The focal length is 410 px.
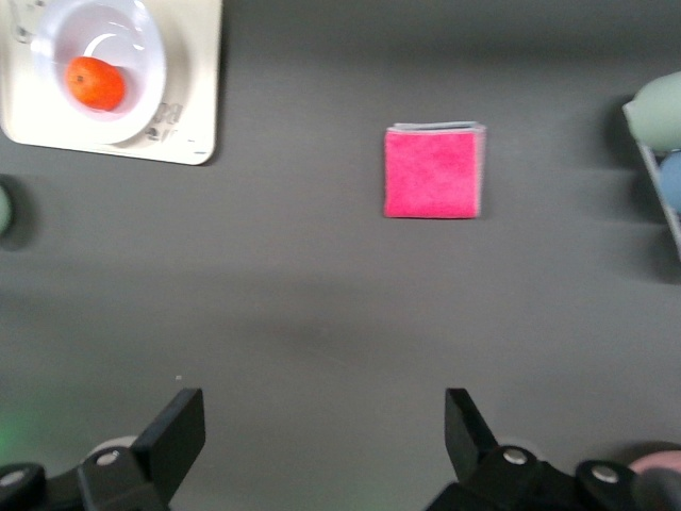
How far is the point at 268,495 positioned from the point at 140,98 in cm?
67.4

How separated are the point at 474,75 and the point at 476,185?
0.139 metres

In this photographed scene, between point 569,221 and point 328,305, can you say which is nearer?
point 569,221

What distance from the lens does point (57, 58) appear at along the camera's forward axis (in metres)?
0.634

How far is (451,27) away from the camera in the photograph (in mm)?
511

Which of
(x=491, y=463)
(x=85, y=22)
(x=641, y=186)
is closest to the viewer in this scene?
(x=491, y=463)

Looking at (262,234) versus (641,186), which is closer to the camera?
(641,186)

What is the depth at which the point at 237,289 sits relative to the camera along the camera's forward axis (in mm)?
639

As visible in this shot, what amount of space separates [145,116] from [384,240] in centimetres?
40.5

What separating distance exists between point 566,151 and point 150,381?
0.730 metres

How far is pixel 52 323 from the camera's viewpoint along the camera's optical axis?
73.4cm

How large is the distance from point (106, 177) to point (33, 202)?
0.521 ft

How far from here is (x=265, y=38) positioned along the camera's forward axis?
564 mm

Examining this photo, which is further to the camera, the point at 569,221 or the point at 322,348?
the point at 322,348

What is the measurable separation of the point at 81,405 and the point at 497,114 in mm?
850

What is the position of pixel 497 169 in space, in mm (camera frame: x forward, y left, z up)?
(529, -197, 112)

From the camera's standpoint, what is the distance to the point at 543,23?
0.489 m

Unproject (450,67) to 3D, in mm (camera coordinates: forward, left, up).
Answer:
(519, -135, 240)

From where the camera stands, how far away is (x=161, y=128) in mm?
616

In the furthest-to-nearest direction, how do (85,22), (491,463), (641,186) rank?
(85,22)
(641,186)
(491,463)

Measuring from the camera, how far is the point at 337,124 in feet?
1.845

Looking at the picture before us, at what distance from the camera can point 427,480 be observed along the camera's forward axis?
62.6 cm

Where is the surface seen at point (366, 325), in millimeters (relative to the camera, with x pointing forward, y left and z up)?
(604, -33, -100)
